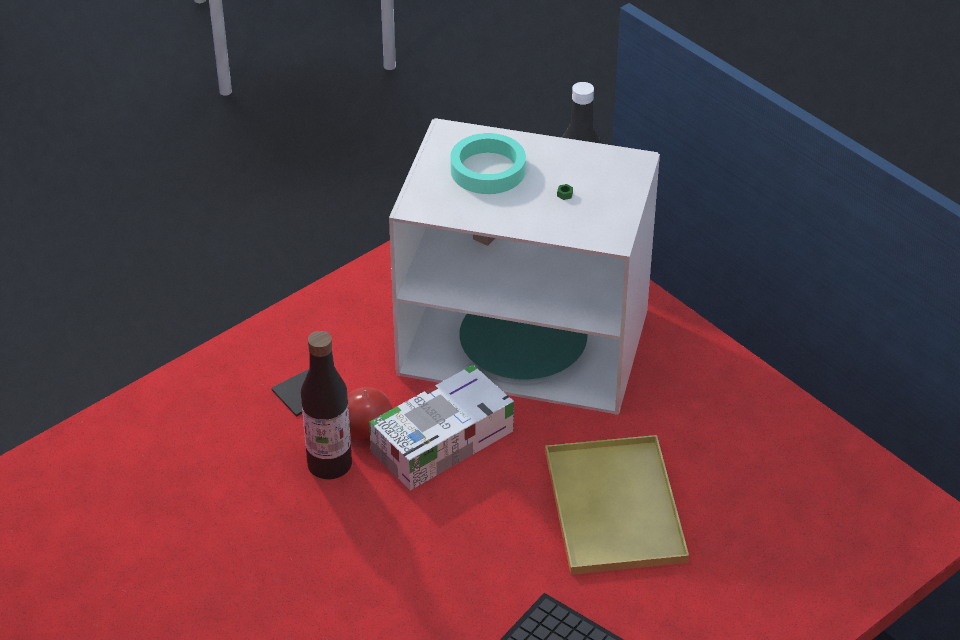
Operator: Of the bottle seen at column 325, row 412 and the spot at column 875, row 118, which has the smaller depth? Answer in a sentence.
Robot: Depth-wise, of the bottle seen at column 325, row 412 and the spot at column 875, row 118, the nearer is the bottle seen at column 325, row 412.
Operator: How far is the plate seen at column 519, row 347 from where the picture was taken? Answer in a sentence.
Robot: From the viewpoint of this photo, the plate seen at column 519, row 347 is 2.73 m away.
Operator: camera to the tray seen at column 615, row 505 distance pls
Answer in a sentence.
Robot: The depth of the tray seen at column 615, row 505 is 2.53 m.
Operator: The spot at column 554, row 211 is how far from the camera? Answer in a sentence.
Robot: From the viewpoint of this photo, the spot at column 554, row 211 is 2.52 m away.
